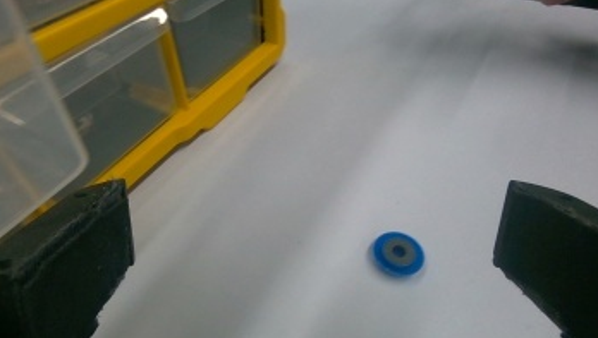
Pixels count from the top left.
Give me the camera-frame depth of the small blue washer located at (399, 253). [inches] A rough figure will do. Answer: 9 in
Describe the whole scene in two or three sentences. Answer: The view looks across a smooth white surface, with a dark gripper finger at each side of the picture. A small round blue piece with a grey middle and a hole lies on the surface towards the right finger. At the upper left is a yellow-framed unit with see-through drawers, and a blurry dark shape shows at the top right edge.
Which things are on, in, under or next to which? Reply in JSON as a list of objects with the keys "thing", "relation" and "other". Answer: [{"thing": "small blue disc", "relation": "on", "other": "white surface"}, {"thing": "yellow-framed drawer unit", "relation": "on", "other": "white surface"}, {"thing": "clear drawers", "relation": "in", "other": "yellow frame"}]
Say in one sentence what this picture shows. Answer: A small round blue object with a grey centre lies on a white surface between two dark gripper fingers, near a yellow-framed unit of clear drawers.
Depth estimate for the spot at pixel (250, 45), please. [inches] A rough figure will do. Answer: 13 in
